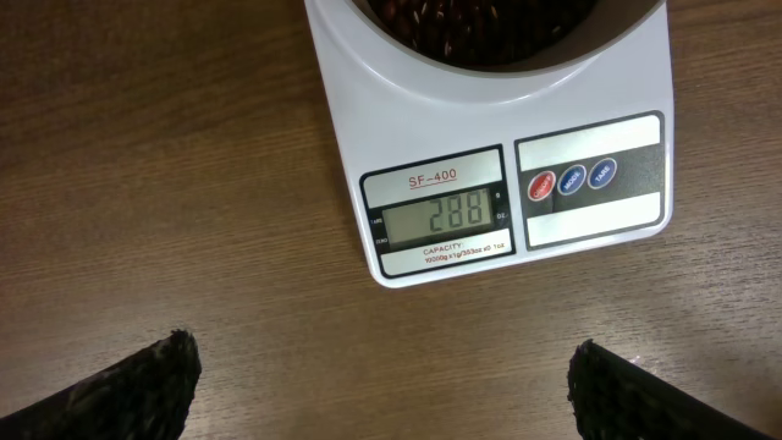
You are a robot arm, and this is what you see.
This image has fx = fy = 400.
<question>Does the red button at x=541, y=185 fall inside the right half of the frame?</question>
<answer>yes</answer>
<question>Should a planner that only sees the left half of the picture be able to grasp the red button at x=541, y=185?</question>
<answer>no</answer>
